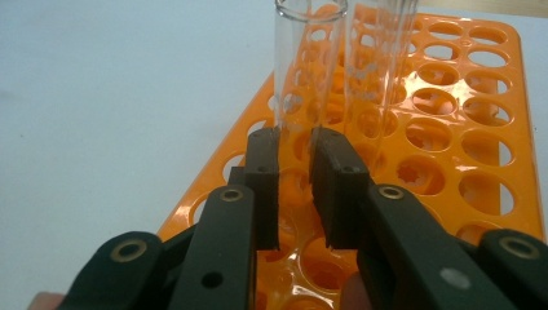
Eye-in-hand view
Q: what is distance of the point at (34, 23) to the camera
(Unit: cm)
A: About 34.0cm
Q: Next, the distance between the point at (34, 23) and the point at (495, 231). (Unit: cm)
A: About 47.3cm
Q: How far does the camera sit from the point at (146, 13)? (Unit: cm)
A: About 33.4cm
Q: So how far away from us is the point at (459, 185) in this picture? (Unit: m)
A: About 0.107m
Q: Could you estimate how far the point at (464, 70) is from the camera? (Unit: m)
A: About 0.146m
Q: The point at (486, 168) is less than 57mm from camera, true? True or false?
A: False
